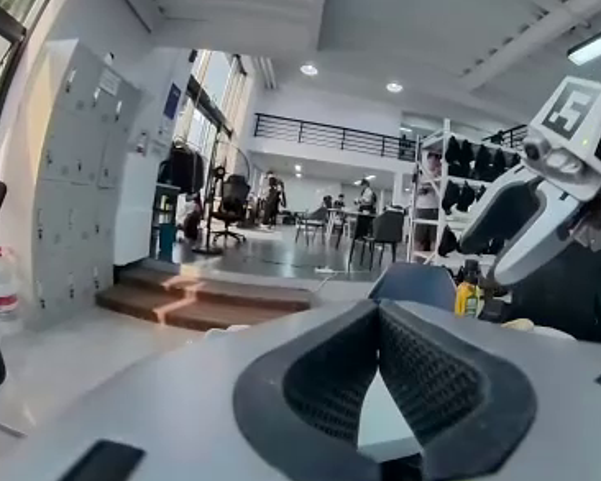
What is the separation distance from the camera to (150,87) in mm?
2628

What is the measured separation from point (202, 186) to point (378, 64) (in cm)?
327.9

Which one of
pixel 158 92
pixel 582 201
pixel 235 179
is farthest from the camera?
pixel 235 179

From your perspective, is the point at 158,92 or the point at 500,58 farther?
the point at 158,92

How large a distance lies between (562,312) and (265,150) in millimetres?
5539

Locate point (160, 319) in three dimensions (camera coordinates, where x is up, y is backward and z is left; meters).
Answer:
(-0.629, -1.953, 1.092)

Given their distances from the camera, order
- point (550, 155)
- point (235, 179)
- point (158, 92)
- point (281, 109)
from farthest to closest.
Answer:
point (281, 109)
point (235, 179)
point (158, 92)
point (550, 155)

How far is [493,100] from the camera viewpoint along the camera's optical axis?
87.09 inches

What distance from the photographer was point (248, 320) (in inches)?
81.06

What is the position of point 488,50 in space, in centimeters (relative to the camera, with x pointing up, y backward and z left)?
(190.1, -153.8, -182.7)

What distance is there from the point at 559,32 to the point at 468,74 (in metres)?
1.294

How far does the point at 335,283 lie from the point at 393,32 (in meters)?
2.668

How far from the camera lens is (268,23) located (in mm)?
2056

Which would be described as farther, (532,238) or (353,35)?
(353,35)

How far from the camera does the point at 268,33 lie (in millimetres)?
2100

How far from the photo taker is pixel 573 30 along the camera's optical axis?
76.9cm

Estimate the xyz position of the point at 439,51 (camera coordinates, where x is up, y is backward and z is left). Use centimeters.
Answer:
(199.2, -184.8, -138.8)

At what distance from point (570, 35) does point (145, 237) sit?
462.8cm

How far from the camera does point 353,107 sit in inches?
193.78

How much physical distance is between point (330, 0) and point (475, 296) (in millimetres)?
2503

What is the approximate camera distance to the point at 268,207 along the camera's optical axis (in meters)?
5.810

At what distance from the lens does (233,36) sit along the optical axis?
2.162 metres

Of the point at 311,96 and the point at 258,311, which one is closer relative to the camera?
the point at 258,311
